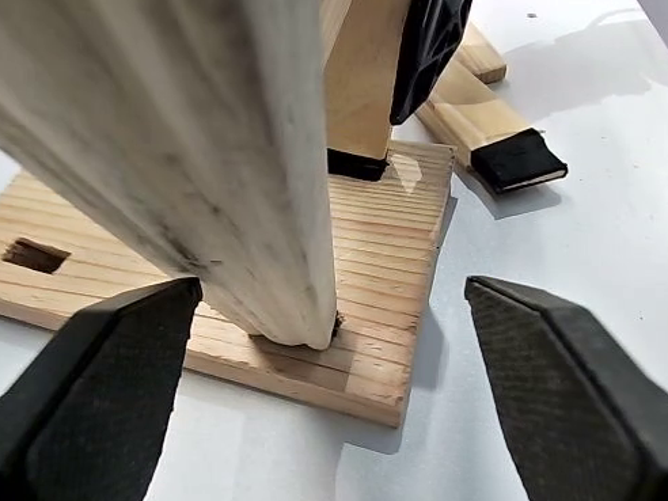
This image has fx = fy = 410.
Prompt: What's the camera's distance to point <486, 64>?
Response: 28.3 cm.

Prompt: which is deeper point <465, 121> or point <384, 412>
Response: Point <465, 121>.

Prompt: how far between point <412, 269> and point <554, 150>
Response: 13.5 cm.

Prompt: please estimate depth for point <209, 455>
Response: 16.3 cm.

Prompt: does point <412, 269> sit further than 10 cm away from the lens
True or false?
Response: True.

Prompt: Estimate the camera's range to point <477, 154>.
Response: 22.5 cm.

